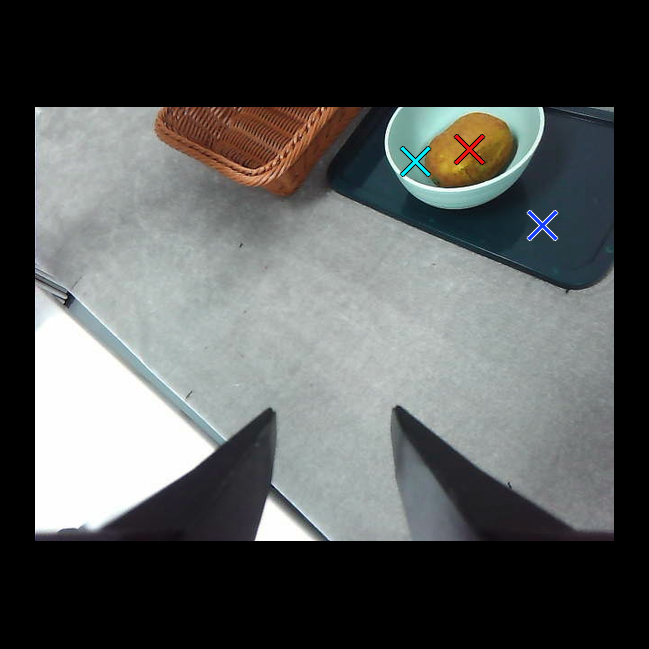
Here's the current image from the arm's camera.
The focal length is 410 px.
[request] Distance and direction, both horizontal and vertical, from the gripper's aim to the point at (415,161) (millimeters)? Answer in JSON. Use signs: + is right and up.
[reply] {"right_mm": 75, "up_mm": 74}
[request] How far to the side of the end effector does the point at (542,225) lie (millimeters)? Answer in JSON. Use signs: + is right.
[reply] {"right_mm": 170}
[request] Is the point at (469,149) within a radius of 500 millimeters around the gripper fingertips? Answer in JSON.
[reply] {"answer": true}
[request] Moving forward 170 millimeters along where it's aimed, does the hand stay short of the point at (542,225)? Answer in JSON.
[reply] {"answer": true}
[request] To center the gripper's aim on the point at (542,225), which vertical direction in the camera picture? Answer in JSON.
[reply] {"answer": "up"}
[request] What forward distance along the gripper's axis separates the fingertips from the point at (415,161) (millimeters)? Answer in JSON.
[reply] {"answer_mm": 292}
